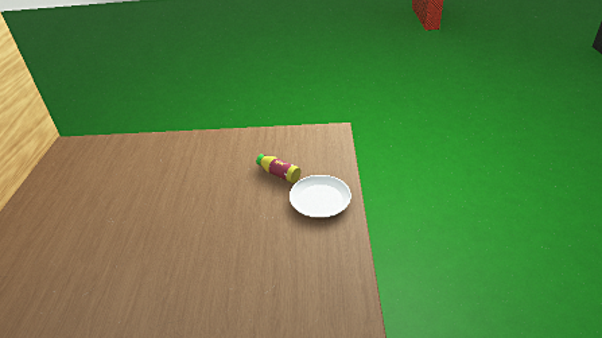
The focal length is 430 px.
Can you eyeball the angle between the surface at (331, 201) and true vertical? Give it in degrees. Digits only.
90
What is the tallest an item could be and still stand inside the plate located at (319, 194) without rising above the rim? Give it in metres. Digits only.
0.017
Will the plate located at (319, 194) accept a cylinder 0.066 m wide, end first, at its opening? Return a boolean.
true
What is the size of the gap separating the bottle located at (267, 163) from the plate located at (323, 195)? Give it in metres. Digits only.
0.016
